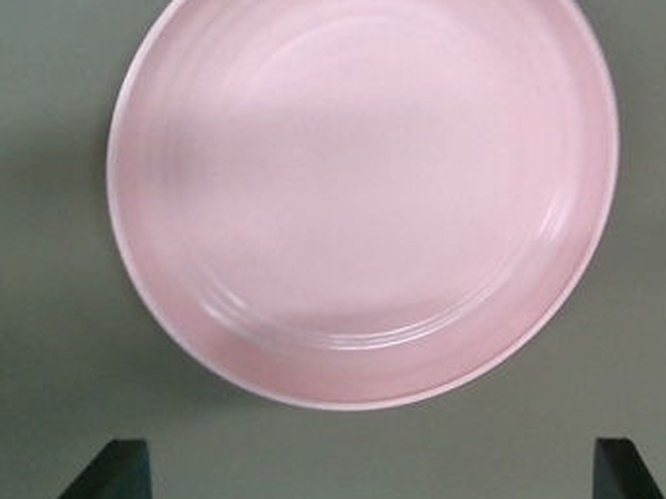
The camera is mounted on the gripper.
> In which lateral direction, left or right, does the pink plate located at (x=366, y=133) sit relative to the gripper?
left
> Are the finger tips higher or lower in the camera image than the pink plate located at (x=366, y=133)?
lower
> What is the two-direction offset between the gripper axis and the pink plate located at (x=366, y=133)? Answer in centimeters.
1.2 centimeters left and 6.5 centimeters up
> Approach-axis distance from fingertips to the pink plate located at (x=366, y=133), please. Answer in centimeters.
around 14.5 centimeters
